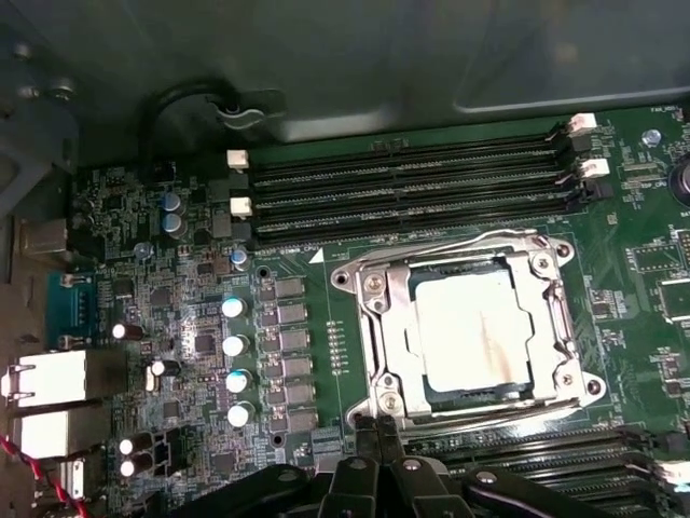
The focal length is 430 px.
[request] How far would I have to move to get from the closed cpu cover located at [386, 325] to the green motherboard located at [325, 325] in a straight line in millimeters? A rough figure will do. Digits only.
[reply] 25
[request] Estimate how far point [202, 135] lies from point [302, 314] in the physical scene. Measure in millimeters. A rough figure will do. Digits only.
[reply] 86
[request] I want to know how far the closed cpu cover located at [386, 325] is from the camera. Measure in millimeters. A rough figure will do. Digits only.
[reply] 168
[request] Is the green motherboard located at [325, 325] less than 100 mm from the camera? (yes/no)
[reply] no
